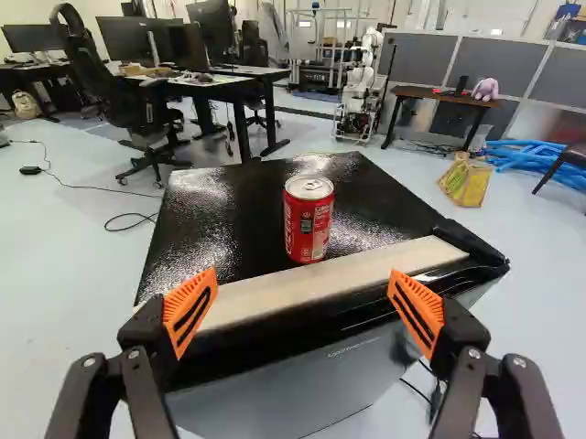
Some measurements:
Can you tell if pixel (521, 111) is more than 600 centimeters away from the camera? Answer yes or no. Answer: No
Based on this photo, what's the distance between pixel (352, 99) and pixel (114, 161) (cm)? Digits only. Answer: 274
Give me the depth of pixel (509, 243). Measure in cm. Digits only. Answer: 152
what depth is pixel (114, 161) at
Measure in cm. Digits only. Answer: 226
Quick one: pixel (71, 43) nearer the lens than pixel (493, 201)? Answer yes or no. Answer: Yes
